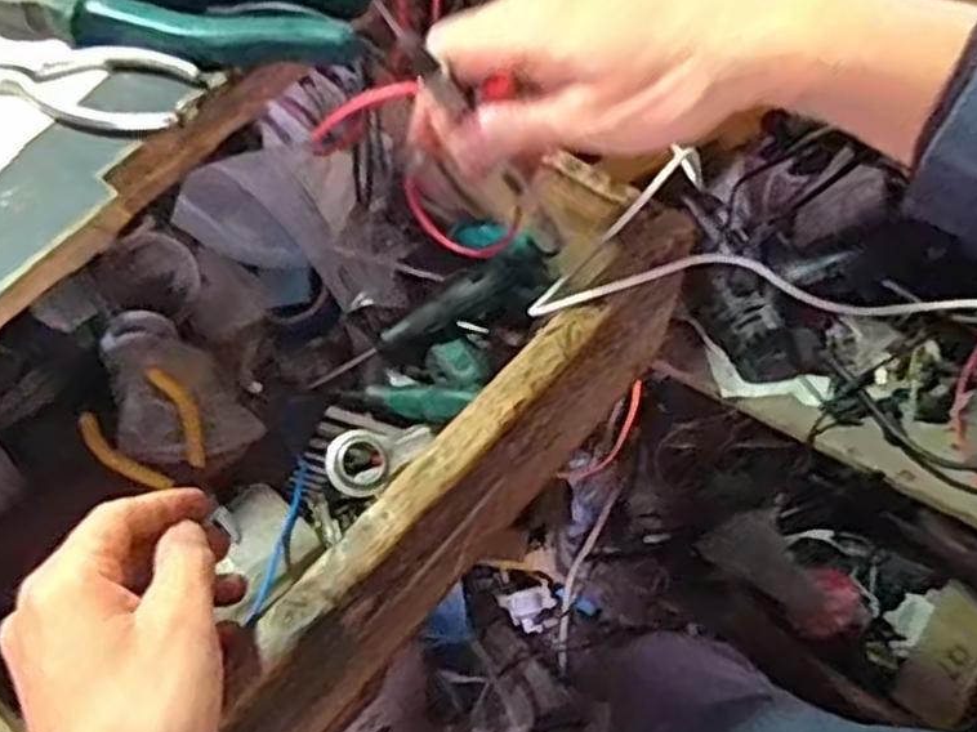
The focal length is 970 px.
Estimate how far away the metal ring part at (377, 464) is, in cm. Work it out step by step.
Opposite edges: (326, 446), (426, 446)
Physical size ≈ 5.5 cm
Apparent size = 426 - 326 = 100 px
Depth = focal length · physical size / apparent size = 970 · 5.5 / 100 = 53.4 cm
